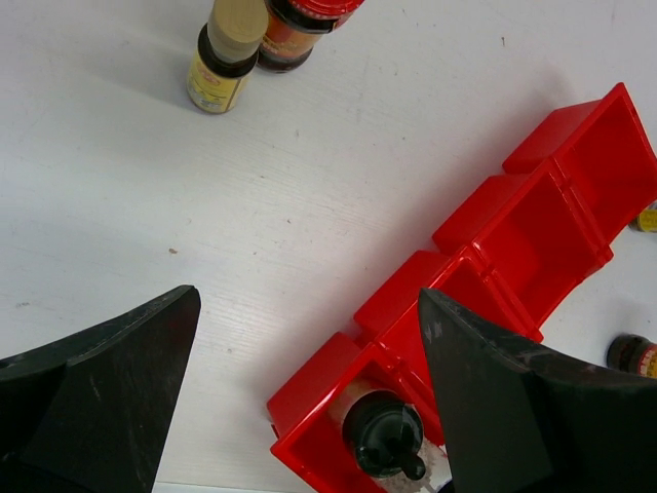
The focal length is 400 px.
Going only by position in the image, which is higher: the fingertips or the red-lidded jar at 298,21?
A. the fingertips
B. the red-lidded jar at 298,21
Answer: B
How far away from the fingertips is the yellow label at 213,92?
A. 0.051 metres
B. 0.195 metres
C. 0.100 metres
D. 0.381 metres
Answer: B
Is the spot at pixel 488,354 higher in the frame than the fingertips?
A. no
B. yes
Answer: A
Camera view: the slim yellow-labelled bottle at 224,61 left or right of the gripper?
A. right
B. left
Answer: B
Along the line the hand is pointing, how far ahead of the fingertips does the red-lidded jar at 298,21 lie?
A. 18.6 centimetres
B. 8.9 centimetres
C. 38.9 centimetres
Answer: A
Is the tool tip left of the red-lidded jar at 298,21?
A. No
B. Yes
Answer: A
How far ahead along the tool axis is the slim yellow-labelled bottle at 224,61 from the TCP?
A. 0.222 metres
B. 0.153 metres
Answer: B
